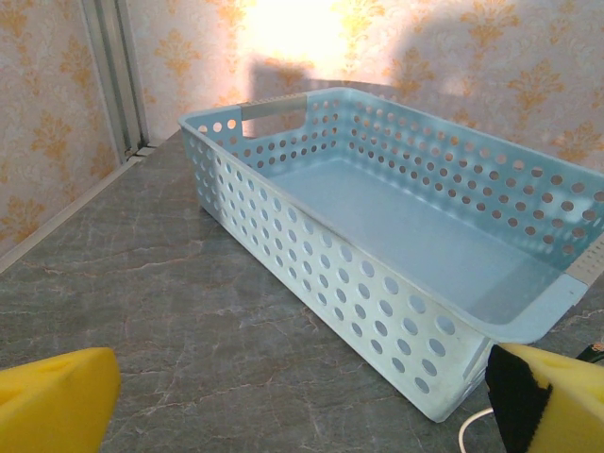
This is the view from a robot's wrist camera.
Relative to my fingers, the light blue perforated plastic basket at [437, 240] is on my right.
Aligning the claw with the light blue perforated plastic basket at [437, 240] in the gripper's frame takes 117 mm right and 79 mm down.
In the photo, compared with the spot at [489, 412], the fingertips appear higher.
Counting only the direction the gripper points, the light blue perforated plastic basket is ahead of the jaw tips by 218 mm.
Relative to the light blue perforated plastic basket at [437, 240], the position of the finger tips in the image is lower.
